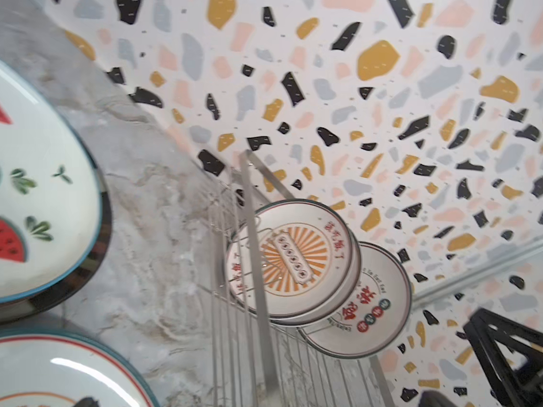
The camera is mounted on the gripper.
The spot at 124,106 and the spot at 380,233: which one is nearer to the camera?
[1] the spot at 380,233 [2] the spot at 124,106
2
The spot at 116,139 and the spot at 393,24: which one is nearer to the camera?
[1] the spot at 116,139 [2] the spot at 393,24
1
The spot at 170,211 and the spot at 323,186: which one is nearer to the camera?
[1] the spot at 323,186 [2] the spot at 170,211
2
How far is the spot at 76,354 from where the picture was taken?
[1] 97.7 cm [2] 21.6 cm [3] 45.9 cm
2
What's the straight distance from the spot at 393,24 over to the spot at 323,186?
[1] 106.7 cm [2] 207.9 cm [3] 28.1 cm [4] 54.7 cm
3
What's the length of the vector from the spot at 76,354 to the spot at 124,106?
[1] 22.2 cm [2] 79.8 cm [3] 52.1 cm [4] 34.0 cm
4
